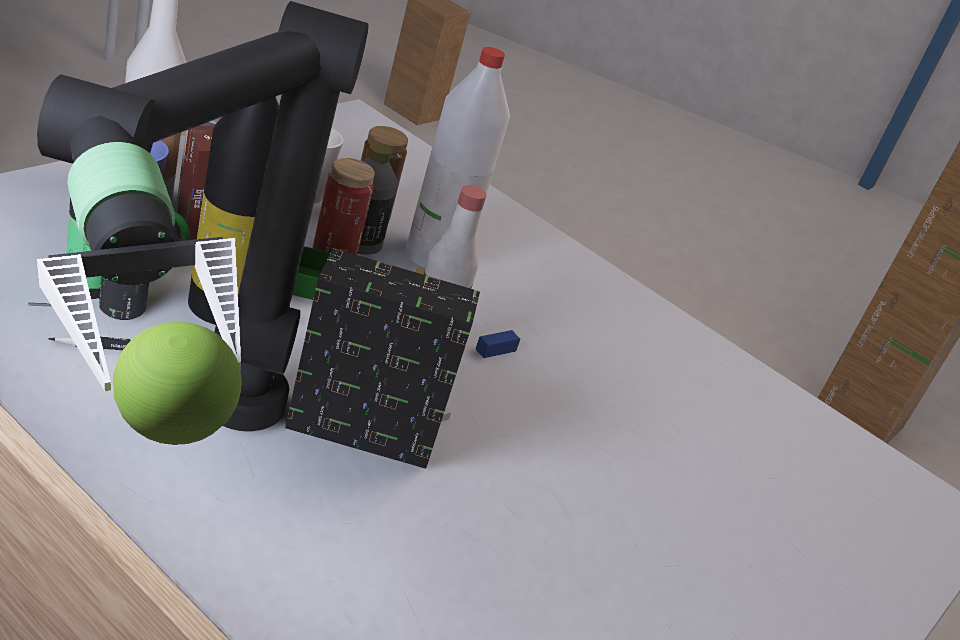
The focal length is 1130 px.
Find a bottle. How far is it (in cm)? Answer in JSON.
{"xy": [461, 151], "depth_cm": 147.3}
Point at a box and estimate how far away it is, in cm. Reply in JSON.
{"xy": [380, 357], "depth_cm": 116.6}
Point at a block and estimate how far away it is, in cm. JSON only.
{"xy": [497, 344], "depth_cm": 143.4}
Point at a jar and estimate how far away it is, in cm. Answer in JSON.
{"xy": [344, 206], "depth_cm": 144.4}
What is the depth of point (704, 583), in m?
1.21
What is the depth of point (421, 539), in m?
1.15
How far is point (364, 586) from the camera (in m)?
1.08
